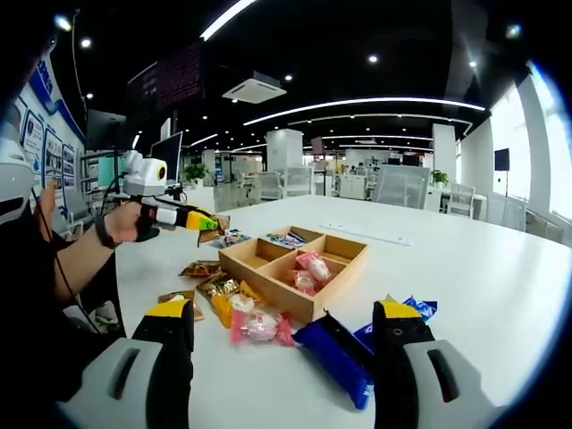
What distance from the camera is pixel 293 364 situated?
0.152 metres

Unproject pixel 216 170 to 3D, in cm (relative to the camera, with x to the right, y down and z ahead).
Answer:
(-206.9, -147.2, 543.8)

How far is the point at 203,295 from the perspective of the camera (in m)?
0.260

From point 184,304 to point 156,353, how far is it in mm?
44

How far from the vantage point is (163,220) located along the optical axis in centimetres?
24.3

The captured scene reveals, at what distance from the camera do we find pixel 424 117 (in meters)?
3.397

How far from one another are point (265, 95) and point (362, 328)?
3.860 meters

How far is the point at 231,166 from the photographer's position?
17.687 feet

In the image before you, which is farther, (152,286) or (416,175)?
(416,175)

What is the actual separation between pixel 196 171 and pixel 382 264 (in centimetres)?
217.9

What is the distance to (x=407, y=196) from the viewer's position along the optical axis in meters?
1.098

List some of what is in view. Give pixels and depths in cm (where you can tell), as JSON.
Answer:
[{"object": "divided tray", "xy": [344, 264], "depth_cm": 27.1}, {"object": "table", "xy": [474, 268]}]

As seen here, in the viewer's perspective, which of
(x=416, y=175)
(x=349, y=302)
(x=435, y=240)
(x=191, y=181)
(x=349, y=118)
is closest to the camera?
(x=349, y=302)

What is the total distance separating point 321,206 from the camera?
0.887 metres

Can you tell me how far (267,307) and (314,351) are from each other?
103 millimetres

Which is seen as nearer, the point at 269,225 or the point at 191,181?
the point at 269,225

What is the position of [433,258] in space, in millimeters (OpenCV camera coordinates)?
(352, 97, 332)

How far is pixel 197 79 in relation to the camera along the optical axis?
1.906 ft
